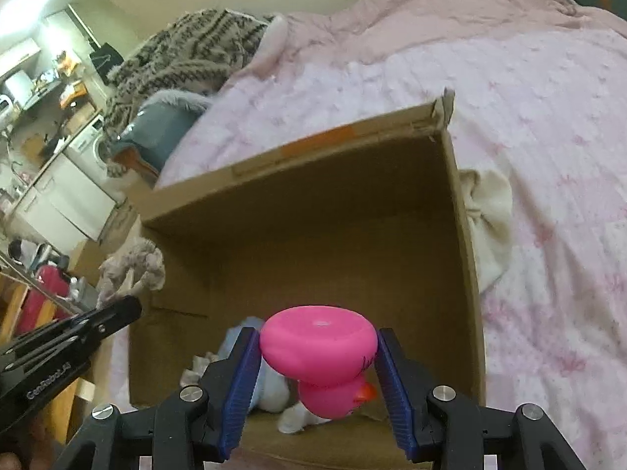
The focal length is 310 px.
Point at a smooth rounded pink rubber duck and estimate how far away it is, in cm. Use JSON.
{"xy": [322, 346], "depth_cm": 10.1}
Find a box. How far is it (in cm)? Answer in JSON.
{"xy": [350, 216], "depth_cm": 27.0}
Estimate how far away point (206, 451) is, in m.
0.065
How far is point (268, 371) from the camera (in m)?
0.251
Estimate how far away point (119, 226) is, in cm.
217.1
